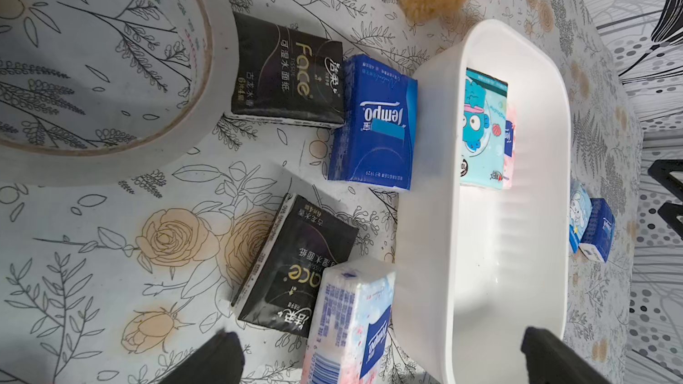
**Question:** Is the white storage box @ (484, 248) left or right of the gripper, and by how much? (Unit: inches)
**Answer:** Right by 4.2 in.

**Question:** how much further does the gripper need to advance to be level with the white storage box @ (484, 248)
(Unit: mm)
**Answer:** Approx. 175 mm.

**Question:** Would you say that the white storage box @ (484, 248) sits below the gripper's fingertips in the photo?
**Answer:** No.

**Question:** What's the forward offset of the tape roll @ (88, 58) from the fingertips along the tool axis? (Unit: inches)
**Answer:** Approx. 3.0 in.

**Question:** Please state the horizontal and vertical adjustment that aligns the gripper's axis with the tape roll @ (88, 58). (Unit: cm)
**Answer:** Left by 12.3 cm, up by 6.9 cm.

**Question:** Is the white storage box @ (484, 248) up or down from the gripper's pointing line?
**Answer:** Down.

